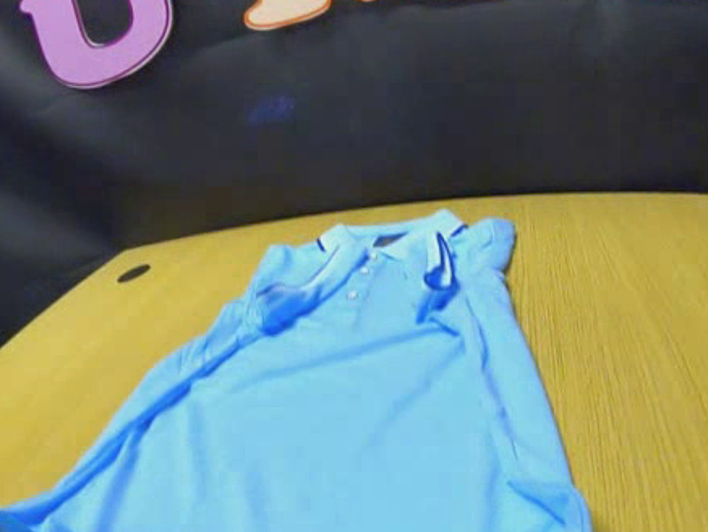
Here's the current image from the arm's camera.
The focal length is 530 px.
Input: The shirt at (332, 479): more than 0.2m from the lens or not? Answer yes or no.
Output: yes
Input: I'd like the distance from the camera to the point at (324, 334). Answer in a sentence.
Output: The range from the camera to the point at (324, 334) is 0.433m.
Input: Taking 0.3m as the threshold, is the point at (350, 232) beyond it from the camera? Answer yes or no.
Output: yes
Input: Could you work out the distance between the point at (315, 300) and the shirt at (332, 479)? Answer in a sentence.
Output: The segment joining the point at (315, 300) and the shirt at (332, 479) has a length of 0.235m.
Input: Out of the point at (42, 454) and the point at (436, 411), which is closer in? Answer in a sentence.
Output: Of the point at (42, 454) and the point at (436, 411), the lower depth value goes to the point at (436, 411).
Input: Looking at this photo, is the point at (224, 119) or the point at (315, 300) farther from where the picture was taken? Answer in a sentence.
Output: For the point at (224, 119) versus the point at (315, 300), the deeper object is the point at (224, 119).
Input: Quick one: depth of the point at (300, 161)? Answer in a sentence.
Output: The point at (300, 161) appears at a camera distance of 0.735m.
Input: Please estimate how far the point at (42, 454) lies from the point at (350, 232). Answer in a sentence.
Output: The distance from the point at (42, 454) to the point at (350, 232) is 0.443m.
